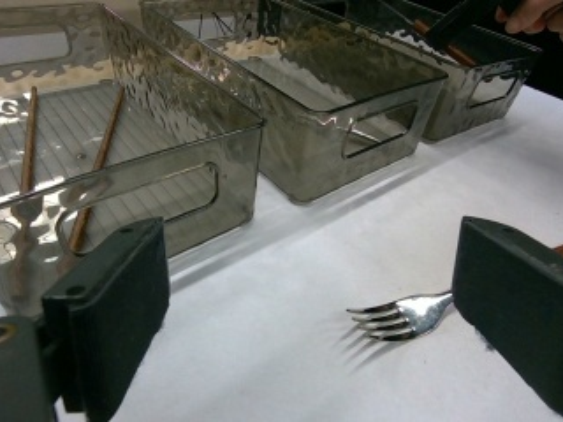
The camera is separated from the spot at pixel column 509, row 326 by 3 in.
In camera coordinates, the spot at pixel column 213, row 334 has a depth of 8 in.
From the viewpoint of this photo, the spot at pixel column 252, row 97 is 11 in away.
